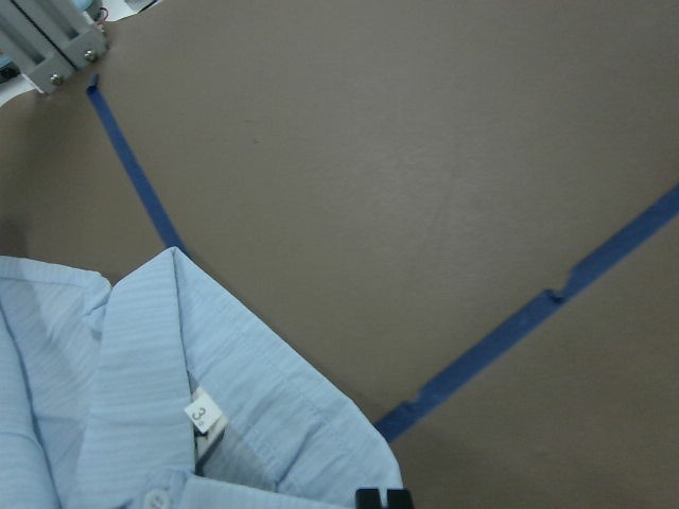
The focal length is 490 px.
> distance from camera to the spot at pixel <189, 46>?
379 mm
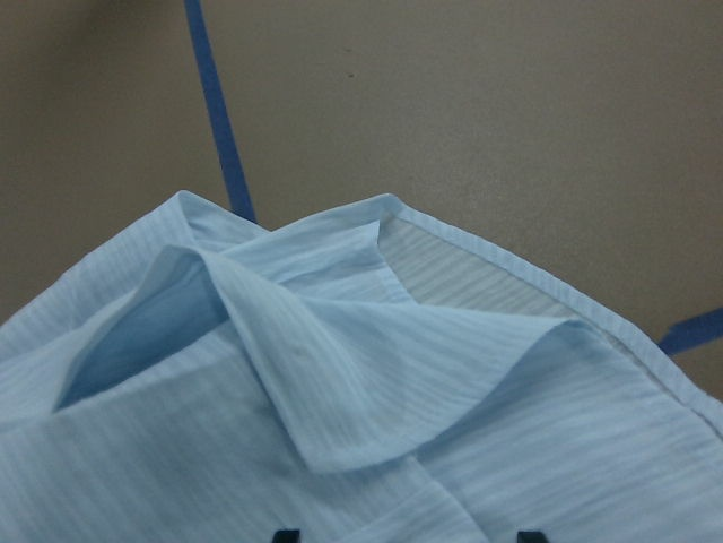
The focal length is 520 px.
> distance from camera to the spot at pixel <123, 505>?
180 mm
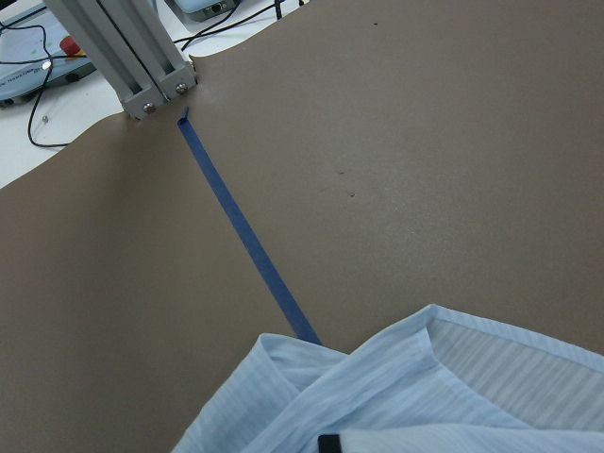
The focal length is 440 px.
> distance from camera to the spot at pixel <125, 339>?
284 mm
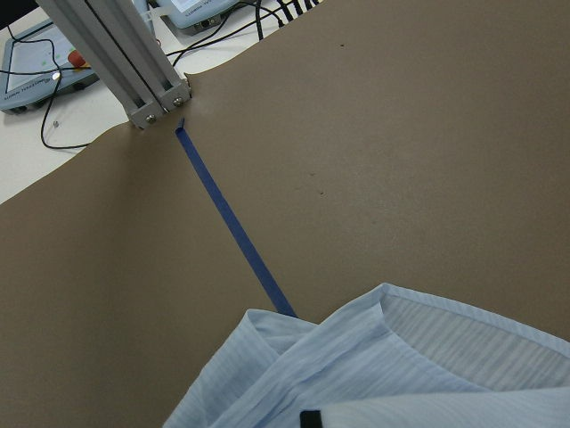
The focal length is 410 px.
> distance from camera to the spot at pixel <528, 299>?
255 mm
